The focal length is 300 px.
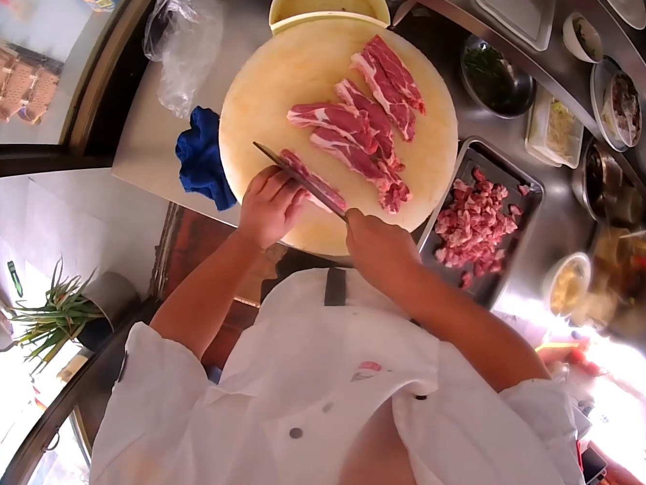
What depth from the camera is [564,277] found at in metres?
0.667

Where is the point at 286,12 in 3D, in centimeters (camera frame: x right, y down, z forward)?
(-9.3, -49.2, 49.8)

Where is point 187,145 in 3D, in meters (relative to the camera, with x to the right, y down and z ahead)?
(-0.281, -0.189, 0.537)

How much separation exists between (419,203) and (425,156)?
0.094 meters

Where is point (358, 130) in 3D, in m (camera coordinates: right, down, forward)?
(0.063, -0.199, 0.502)

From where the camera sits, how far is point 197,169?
0.542 metres

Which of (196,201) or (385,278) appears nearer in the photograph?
(385,278)

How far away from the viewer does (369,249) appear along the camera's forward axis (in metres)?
0.396

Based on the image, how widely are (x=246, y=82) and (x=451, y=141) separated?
0.421 metres

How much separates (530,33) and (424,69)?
0.236 m

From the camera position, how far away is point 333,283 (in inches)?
19.23

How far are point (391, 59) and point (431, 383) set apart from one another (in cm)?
53.3

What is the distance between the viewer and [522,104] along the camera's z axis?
1.771 ft

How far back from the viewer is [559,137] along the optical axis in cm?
59.2

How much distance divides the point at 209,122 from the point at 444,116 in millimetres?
474

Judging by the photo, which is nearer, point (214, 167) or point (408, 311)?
point (408, 311)

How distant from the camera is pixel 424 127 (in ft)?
1.724

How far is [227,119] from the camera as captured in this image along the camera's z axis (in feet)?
1.624

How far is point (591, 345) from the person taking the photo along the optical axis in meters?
2.083

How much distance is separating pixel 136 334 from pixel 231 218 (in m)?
0.343

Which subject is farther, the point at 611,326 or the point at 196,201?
the point at 611,326
